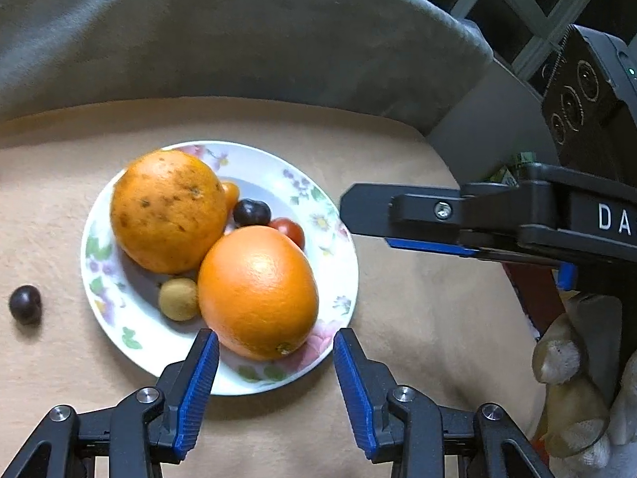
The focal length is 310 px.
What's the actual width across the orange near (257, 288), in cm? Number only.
6.0
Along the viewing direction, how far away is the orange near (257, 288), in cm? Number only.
14.2
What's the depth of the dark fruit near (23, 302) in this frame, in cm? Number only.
13.6
